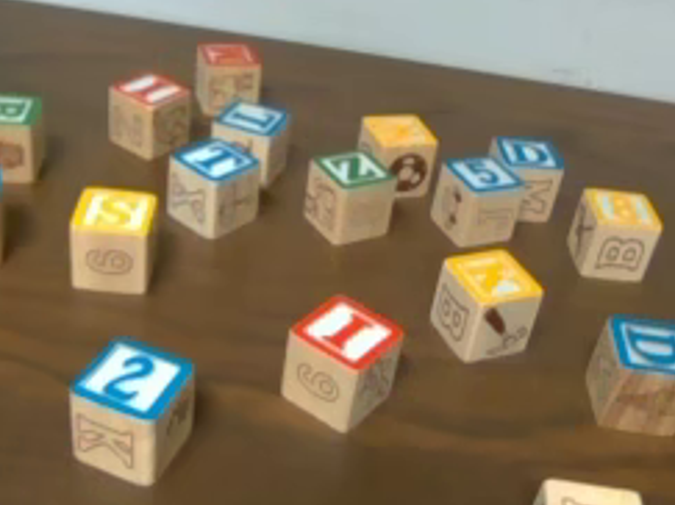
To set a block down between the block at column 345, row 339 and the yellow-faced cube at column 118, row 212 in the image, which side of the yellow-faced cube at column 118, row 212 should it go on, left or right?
right
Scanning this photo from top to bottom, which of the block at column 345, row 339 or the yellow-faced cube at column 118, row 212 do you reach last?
the block
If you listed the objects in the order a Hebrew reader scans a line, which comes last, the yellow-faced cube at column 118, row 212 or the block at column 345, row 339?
the yellow-faced cube
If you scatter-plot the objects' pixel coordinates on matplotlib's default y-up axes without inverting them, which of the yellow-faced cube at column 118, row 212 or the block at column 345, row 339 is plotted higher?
the block
